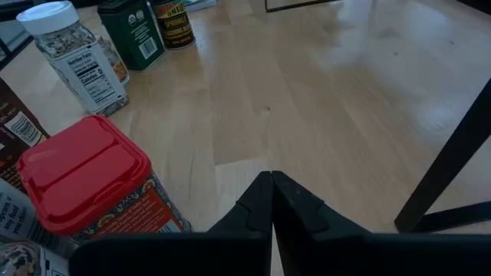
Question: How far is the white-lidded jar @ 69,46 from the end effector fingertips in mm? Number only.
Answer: 230

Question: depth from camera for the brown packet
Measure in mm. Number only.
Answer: 196

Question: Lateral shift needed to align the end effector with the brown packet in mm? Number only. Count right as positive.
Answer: -189

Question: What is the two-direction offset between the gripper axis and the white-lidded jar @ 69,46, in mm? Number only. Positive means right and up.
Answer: [-172, 55]

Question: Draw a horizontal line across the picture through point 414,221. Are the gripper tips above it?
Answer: yes

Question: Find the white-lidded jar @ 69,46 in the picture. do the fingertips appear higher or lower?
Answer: lower

